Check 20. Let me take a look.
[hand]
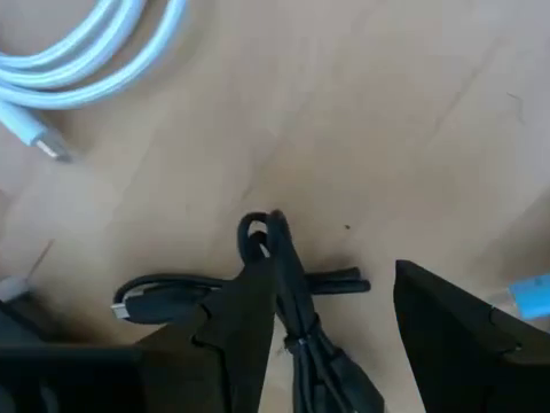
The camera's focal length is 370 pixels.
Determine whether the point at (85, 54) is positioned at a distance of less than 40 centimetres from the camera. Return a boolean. true
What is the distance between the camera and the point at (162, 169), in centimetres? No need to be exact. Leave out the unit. 17
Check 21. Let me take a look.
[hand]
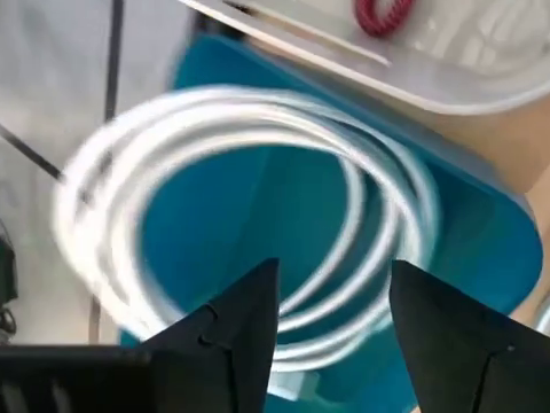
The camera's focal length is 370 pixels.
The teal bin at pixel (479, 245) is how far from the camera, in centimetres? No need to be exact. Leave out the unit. 14
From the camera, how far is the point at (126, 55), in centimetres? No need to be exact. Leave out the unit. 150
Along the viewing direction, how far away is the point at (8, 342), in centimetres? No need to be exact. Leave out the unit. 322
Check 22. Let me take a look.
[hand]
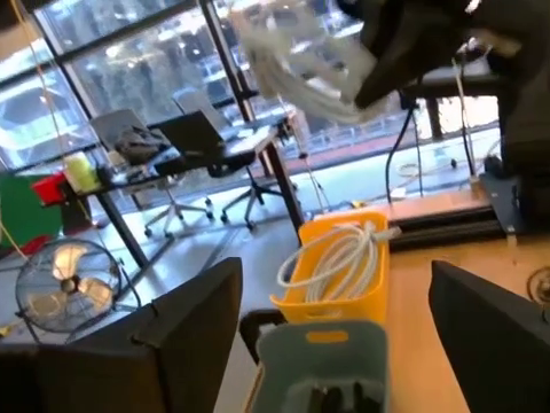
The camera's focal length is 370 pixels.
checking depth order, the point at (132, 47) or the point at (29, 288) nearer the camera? point at (29, 288)
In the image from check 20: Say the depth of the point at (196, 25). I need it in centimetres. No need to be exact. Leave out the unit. 15
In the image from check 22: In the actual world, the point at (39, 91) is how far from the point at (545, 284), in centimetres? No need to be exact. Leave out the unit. 442
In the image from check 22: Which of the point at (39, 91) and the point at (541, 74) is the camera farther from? point at (39, 91)
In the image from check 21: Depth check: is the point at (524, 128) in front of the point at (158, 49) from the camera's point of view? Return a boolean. true
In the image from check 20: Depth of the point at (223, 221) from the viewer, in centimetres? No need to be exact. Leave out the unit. 17
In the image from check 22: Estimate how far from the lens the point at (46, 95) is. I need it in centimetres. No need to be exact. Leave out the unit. 374
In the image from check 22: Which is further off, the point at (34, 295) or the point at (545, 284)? point at (34, 295)
